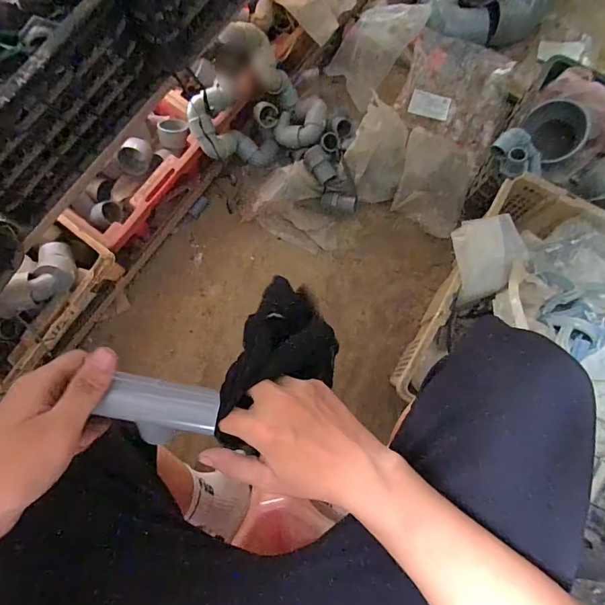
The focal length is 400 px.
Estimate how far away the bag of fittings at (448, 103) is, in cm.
102.0
